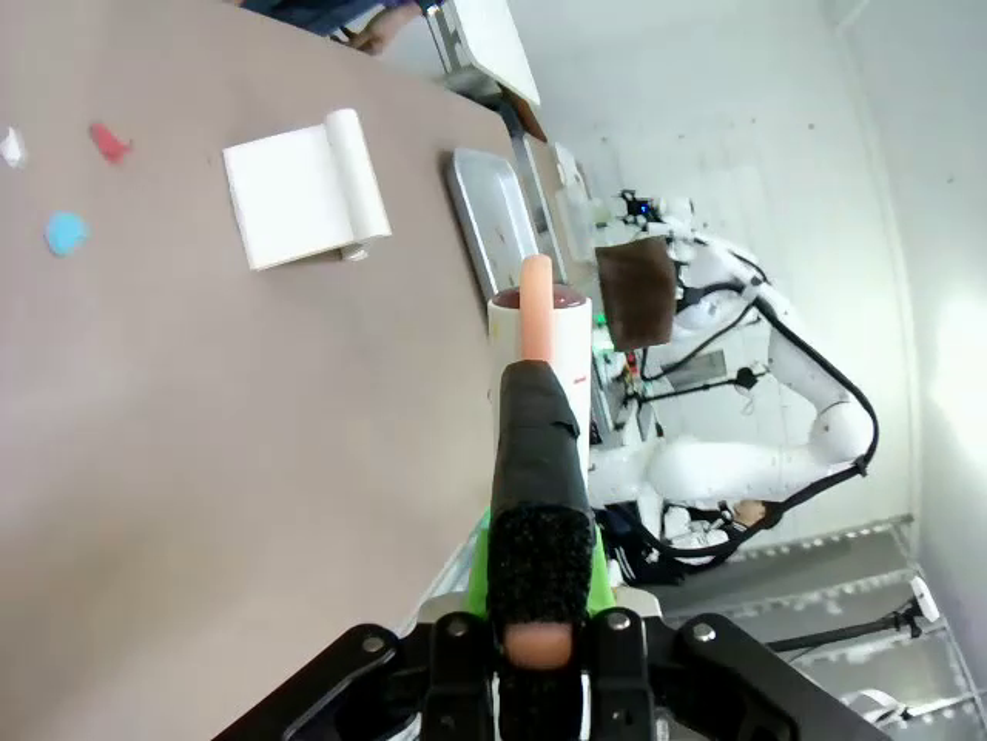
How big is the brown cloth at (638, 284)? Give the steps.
True size ~ 16.1 cm
Endpoints: (630, 243), (650, 344)
Size in the image = sqrt((650 - 630)**2 + (344 - 243)**2) = 103 px
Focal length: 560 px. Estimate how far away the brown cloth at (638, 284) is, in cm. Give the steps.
Distance = focal length * true size / size in the image = 560 * 16.1 / 103 = 87.5 cm
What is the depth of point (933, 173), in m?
2.187
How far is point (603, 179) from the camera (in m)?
3.714
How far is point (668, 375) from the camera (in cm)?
300.2
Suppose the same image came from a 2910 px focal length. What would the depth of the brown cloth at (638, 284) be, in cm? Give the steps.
Distance = focal length * true size / size in the image = 2910 * 16.1 / 103 = 454.9 cm
